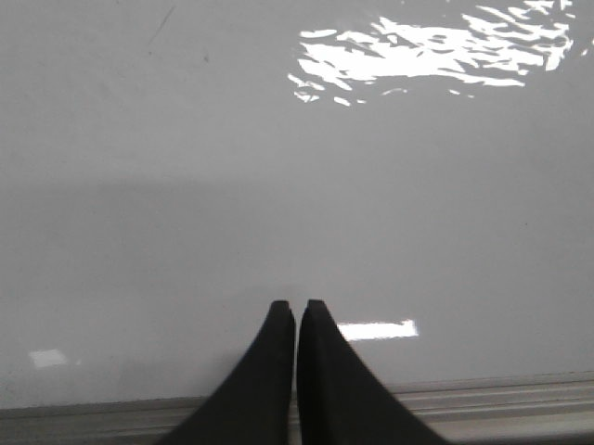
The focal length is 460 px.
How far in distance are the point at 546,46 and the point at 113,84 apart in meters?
0.150

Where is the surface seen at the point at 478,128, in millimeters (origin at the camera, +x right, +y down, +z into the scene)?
(60, -25, 152)

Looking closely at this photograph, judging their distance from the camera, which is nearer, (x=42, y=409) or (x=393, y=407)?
(x=393, y=407)

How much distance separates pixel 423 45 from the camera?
160 mm

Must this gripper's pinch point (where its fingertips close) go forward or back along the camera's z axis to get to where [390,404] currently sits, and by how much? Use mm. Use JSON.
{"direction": "back", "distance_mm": 45}

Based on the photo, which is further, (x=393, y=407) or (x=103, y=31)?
(x=103, y=31)

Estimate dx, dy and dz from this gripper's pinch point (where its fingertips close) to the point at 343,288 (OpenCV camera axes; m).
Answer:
(0.015, -0.006, 0.029)

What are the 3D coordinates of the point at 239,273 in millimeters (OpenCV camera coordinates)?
(-18, 22, 146)

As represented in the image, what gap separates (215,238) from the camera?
0.147 m

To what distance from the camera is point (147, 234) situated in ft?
0.486

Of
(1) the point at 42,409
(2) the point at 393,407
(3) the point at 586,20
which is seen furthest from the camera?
(3) the point at 586,20

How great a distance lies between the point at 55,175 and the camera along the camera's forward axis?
0.150 metres

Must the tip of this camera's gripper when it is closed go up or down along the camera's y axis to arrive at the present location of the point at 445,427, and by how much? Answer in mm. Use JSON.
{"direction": "down", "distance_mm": 35}

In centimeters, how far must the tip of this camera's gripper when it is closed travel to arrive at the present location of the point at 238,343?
3.4

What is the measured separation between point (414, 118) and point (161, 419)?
0.123m

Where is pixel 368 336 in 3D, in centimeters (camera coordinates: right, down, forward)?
(2.2, 4.2, 14.5)

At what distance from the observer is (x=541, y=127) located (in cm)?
15.7

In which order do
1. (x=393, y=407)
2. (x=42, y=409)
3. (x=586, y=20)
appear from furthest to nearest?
(x=586, y=20) → (x=42, y=409) → (x=393, y=407)

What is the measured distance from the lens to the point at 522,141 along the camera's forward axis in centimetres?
15.6

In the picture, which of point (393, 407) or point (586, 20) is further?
point (586, 20)

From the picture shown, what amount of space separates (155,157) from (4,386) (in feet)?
0.276

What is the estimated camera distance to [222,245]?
0.483 ft

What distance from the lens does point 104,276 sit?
5.78 inches

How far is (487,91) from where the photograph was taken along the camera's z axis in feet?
0.511

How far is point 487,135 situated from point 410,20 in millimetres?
48

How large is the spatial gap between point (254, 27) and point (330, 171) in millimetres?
56

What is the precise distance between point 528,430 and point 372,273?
0.066 meters
